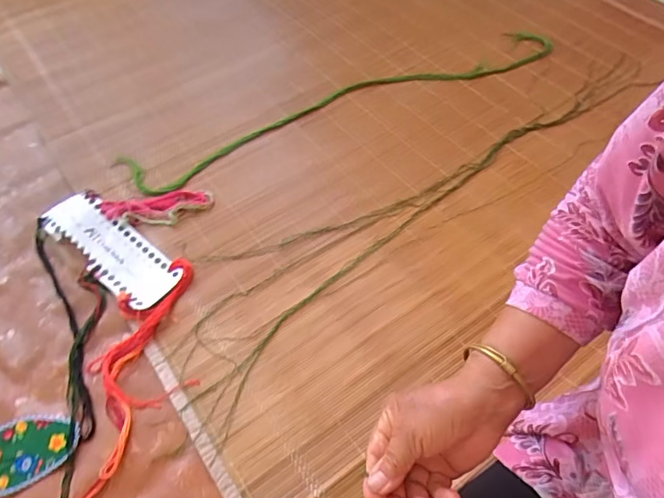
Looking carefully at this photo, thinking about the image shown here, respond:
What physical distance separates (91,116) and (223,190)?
1.055 ft

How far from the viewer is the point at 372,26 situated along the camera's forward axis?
3.068ft

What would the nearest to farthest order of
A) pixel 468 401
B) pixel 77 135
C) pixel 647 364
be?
pixel 647 364
pixel 468 401
pixel 77 135

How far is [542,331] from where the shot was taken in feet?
1.115

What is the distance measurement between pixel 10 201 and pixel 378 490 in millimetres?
709

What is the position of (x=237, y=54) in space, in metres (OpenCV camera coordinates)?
(-0.190, -0.391, 0.915)

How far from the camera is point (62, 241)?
65.7 centimetres

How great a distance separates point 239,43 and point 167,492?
2.650 feet

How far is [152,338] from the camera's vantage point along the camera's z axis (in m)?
0.583

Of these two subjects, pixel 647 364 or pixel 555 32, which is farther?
pixel 555 32

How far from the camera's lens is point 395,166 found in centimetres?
73.1

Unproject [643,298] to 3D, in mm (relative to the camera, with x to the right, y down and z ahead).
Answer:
(195, 31, 286)

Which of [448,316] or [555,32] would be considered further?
[555,32]

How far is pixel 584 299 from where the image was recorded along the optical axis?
0.337m

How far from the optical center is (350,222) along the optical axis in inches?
26.33

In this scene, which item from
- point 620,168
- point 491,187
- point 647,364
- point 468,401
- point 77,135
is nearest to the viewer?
point 647,364

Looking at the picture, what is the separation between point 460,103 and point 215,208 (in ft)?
1.490

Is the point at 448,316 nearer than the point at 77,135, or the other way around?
the point at 448,316

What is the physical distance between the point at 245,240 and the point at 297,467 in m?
0.316

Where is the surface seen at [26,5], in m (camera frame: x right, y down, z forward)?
(-0.669, -0.534, 1.003)

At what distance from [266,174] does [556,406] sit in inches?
20.26

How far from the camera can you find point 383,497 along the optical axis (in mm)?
336

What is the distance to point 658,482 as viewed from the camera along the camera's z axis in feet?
0.791
